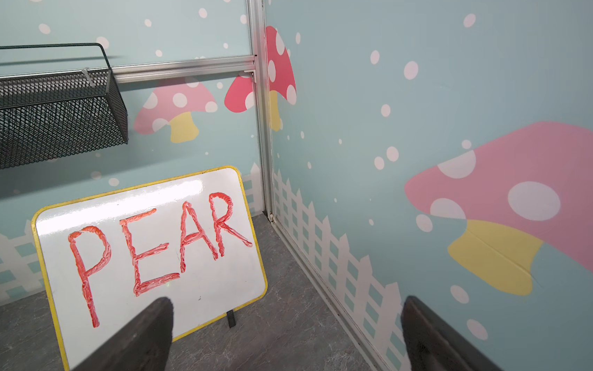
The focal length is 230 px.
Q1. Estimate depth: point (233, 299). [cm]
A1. 49.1cm

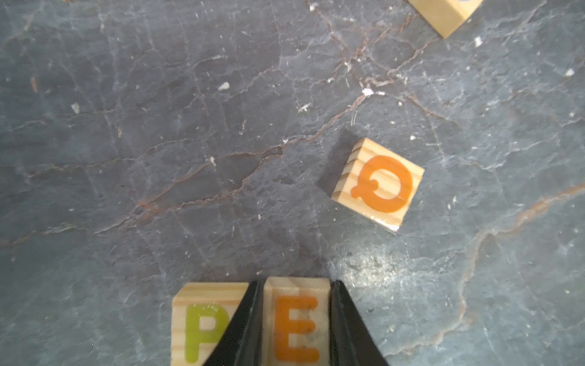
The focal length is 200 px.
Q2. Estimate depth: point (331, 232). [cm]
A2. 10.2cm

